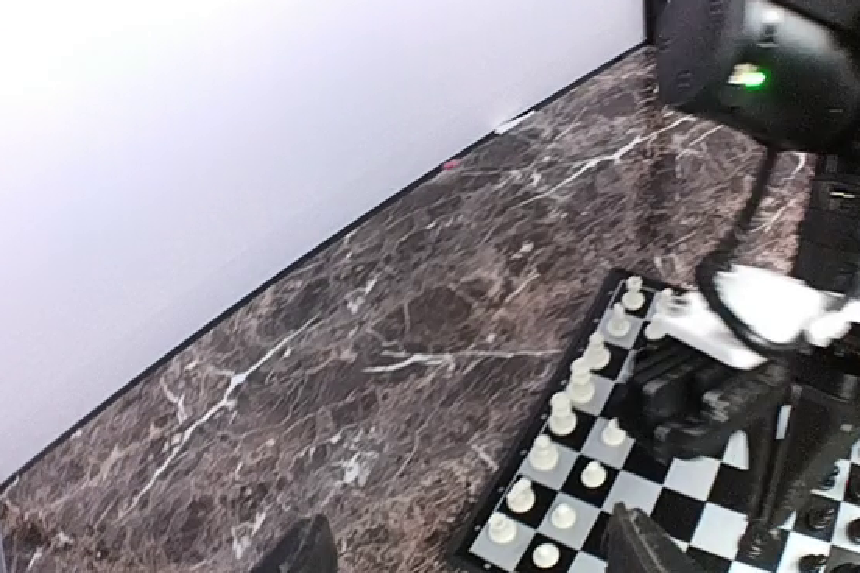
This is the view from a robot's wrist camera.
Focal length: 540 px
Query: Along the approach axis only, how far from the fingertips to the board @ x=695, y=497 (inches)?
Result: approximately 6.1 inches
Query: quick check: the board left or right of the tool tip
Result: right
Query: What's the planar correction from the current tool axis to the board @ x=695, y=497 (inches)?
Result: right: 6.1 inches, down: 7.2 inches
